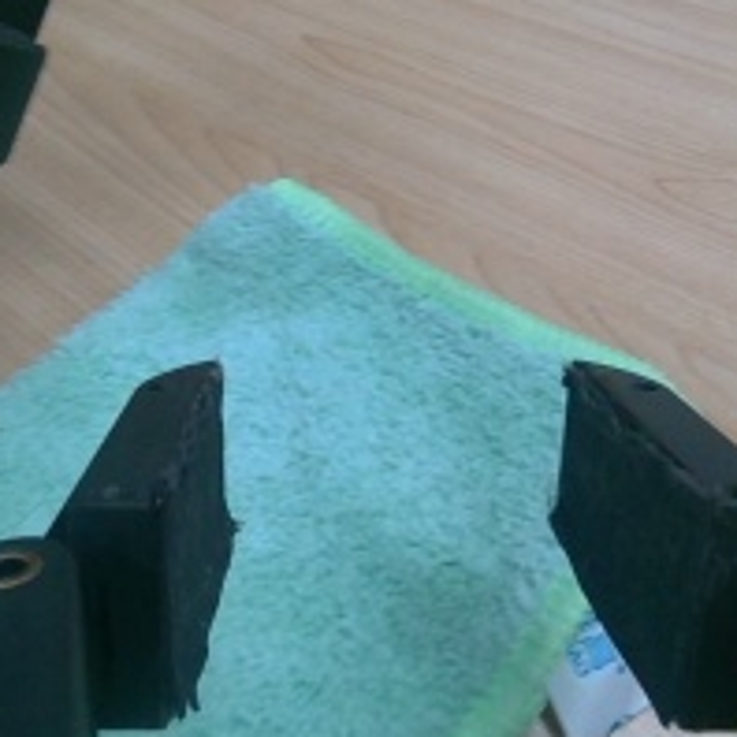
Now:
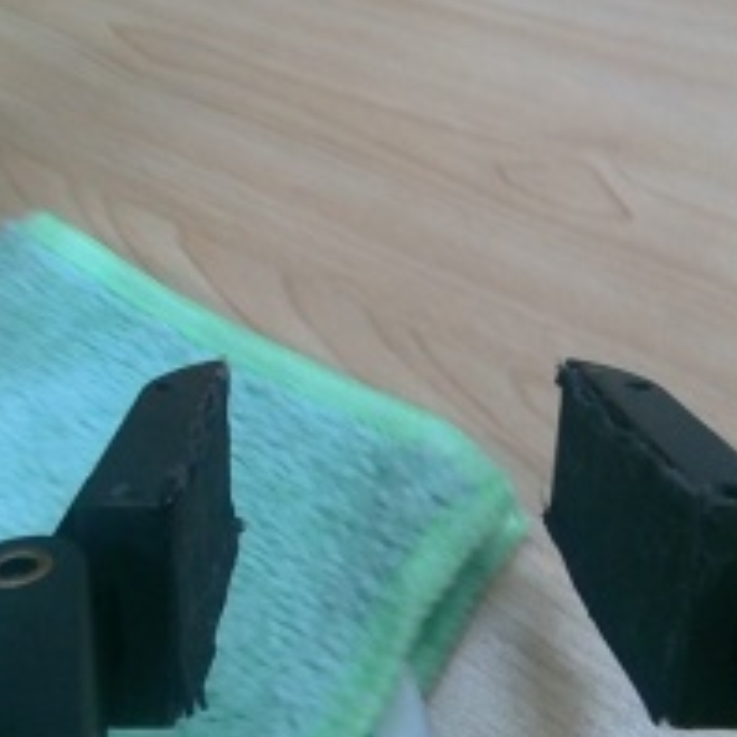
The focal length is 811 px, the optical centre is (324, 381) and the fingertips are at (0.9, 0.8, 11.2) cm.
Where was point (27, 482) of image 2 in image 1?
[280, 392]
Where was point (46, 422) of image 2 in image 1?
[292, 348]
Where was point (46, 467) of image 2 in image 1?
[296, 382]
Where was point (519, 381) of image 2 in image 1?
[684, 352]
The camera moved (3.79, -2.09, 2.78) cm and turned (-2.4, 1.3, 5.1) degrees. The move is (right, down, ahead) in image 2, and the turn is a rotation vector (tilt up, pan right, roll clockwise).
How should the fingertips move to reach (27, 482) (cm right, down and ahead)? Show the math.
Match in image 1: (280, 392)
Lens distortion: small
Without the rotation = (280, 392) rotated by (2.4, -1.3, -5.1) degrees = (261, 363)
Disparity in x = 261 - 27 = 234 px
Pixels from centre = 261 - 324 = -63 px
Depth = (focal length · move right - pixels from centre · move ahead) / disparity = (811 · 3.79 - (-63) · 2.78) / 234 = (3073.69 - (-175.14)) / 234 = 3248.83 / 234 = 13.9 cm
Right of the camera = (x - centre x) · depth / focal length = (27 - 324) · 13.9 / 811 = -5.1 cm
Down from the camera = (y - centre y) · depth / focal length = (482 - 381) · 13.9 / 811 = 1.7 cm
Offset = (right, down, depth) - fingertips = (-5.1, 1.7, 13.9) - (0.9, 0.8, 11.2) = (-6.0, 0.9, 2.7) cm
Would closing now pinch that exact spot? no
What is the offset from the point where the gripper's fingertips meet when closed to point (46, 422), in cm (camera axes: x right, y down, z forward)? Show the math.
Match in image 1: (292, 348)
Lens distortion: small
Without the rotation = (292, 348) rotated by (2.4, -1.3, -5.1) degrees = (269, 318)
Disparity in x = 269 - 46 = 223 px
Pixels from centre = 269 - 324 = -55 px
Depth = (focal length · move right - pixels from centre · move ahead) / disparity = (811 · 3.79 - (-55) · 2.78) / 223 = (3073.69 - (-152.9)) / 223 = 3226.59 / 223 = 14.5 cm
Right of the camera = (x - centre x) · depth / focal length = (46 - 324) · 14.5 / 811 = -5.0 cm
Down from the camera = (y - centre y) · depth / focal length = (422 - 381) · 14.5 / 811 = 0.7 cm
Offset = (right, down, depth) - fingertips = (-5.0, 0.7, 14.5) - (0.9, 0.8, 11.2) = (-5.9, -0.1, 3.3) cm
Would closing now pinch that exact spot? no
